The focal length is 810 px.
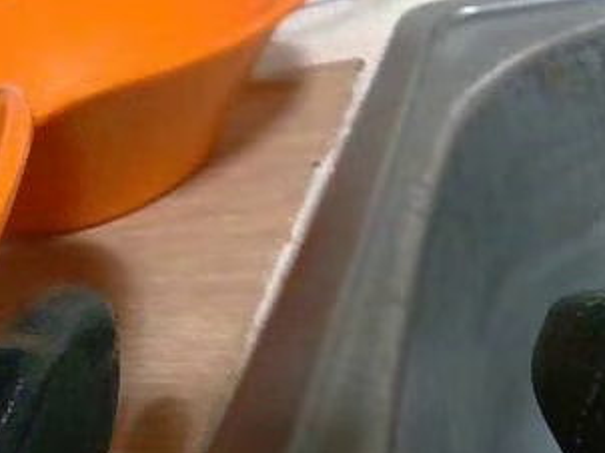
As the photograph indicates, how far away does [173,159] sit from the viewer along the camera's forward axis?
260 mm

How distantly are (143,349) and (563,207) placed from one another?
205 millimetres

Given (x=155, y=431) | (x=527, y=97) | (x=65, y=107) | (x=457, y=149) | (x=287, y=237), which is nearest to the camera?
(x=155, y=431)

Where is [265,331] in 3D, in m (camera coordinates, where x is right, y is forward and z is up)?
(-0.009, 0.197, -0.026)

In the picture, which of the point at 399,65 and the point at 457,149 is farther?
the point at 399,65

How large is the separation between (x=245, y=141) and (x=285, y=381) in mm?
140

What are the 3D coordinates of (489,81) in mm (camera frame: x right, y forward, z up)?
(71, 312, 55)

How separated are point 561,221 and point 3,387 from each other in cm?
29.8

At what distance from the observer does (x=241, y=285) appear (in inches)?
8.50

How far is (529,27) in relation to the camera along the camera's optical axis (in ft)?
1.12

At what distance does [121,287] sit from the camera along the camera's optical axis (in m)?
0.23

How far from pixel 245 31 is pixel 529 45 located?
151 millimetres

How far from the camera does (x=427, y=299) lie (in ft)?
0.74

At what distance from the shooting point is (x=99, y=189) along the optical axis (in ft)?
0.81

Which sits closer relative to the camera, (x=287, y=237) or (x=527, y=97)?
(x=287, y=237)

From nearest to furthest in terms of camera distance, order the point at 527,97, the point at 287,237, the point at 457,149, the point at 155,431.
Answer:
the point at 155,431, the point at 287,237, the point at 457,149, the point at 527,97

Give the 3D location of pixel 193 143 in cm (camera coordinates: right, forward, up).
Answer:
(-3.6, 25.9, 2.7)

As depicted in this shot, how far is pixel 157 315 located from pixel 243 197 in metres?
0.06

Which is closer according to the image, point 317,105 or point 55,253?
point 55,253

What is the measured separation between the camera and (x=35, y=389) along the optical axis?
73 millimetres

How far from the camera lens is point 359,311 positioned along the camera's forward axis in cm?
19.7

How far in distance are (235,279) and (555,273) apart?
0.584 feet

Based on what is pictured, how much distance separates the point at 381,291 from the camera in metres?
0.20
